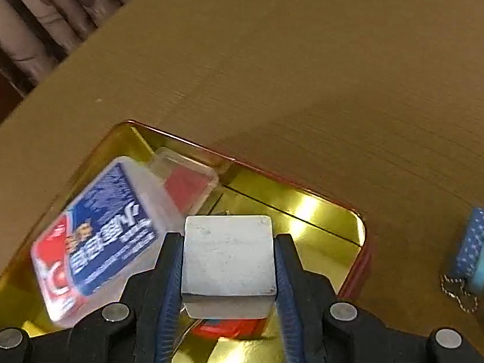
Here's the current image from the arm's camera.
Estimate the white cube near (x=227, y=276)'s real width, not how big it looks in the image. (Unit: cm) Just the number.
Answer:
2.8
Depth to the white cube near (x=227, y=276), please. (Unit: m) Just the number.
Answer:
0.103
